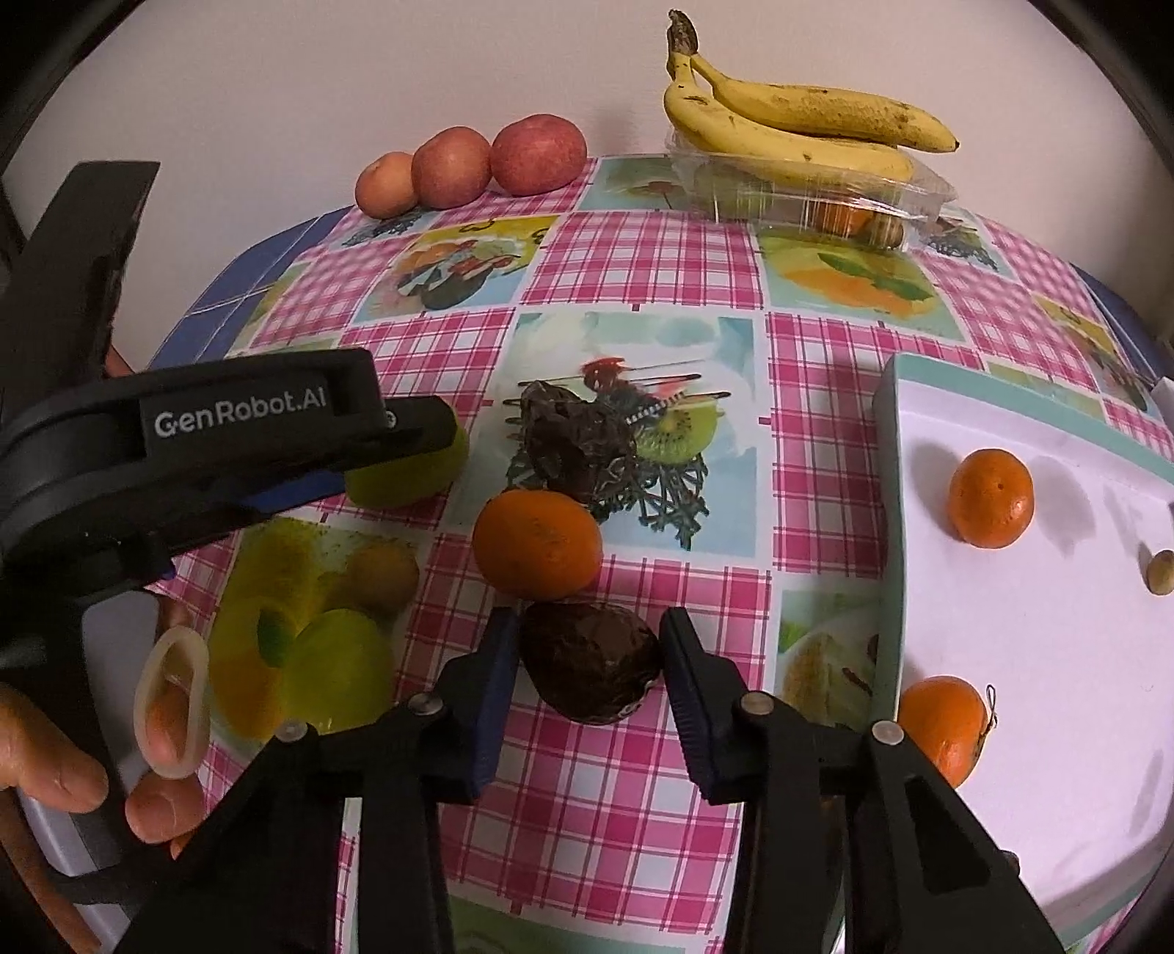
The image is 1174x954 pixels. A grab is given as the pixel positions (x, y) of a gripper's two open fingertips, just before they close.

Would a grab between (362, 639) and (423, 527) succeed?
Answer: Yes

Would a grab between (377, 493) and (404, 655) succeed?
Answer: No

